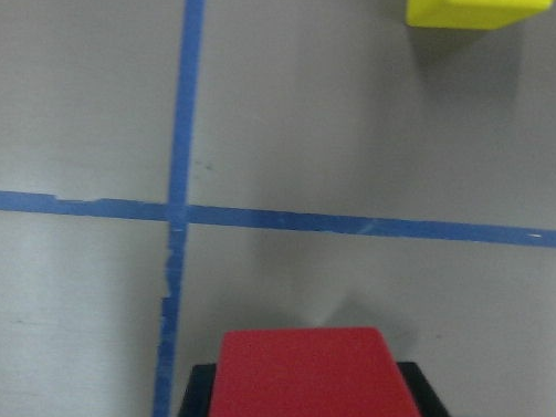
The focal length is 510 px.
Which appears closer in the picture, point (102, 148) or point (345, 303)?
point (102, 148)

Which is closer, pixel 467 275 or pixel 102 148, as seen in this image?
pixel 102 148

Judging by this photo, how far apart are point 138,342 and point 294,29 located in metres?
0.186

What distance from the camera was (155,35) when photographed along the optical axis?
25.6 cm

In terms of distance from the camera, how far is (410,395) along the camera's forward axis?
0.134m

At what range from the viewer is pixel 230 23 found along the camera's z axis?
0.851 ft

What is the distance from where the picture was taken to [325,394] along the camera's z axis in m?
0.136

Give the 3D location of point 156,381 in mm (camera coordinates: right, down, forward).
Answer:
(-67, 96, 282)

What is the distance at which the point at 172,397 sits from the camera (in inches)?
11.20

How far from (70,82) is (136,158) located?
50 mm

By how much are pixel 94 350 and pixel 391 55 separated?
224mm

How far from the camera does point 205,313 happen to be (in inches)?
11.01

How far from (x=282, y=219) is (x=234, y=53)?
0.090 metres

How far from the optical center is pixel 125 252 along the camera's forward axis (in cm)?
27.0

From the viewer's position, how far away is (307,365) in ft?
0.487

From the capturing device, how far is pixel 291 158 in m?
0.273

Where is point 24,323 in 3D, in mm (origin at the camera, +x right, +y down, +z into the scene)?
(-135, 61, 270)

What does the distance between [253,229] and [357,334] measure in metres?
0.123

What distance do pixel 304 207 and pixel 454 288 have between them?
99 mm

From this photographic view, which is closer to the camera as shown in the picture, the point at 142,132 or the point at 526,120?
the point at 142,132

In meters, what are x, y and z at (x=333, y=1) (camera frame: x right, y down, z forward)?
(0.028, -0.106, 0.264)
